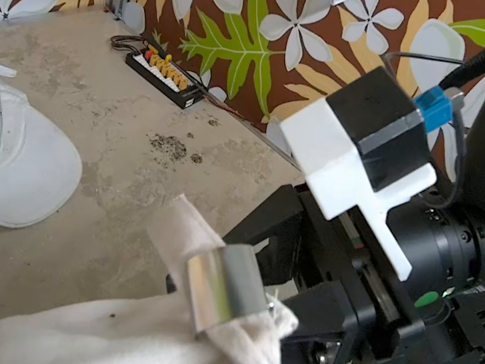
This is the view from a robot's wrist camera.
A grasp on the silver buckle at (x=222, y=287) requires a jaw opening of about 0.017 m.
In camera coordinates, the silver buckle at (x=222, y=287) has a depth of 0.097 m.
